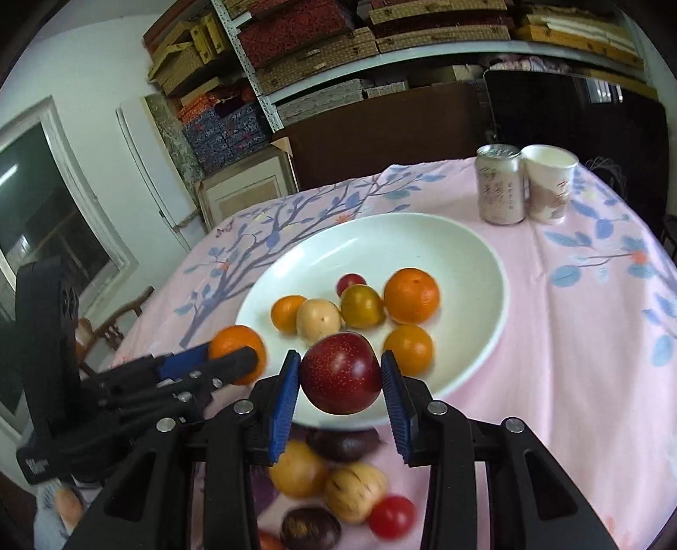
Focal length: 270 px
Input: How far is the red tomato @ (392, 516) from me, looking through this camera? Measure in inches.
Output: 3.8in
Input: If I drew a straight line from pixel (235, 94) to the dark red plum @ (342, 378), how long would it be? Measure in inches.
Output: 69.0in
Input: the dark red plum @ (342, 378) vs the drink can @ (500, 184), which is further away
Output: the drink can
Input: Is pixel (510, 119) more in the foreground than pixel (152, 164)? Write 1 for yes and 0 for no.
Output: 1
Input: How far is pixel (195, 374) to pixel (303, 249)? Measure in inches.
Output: 8.9in
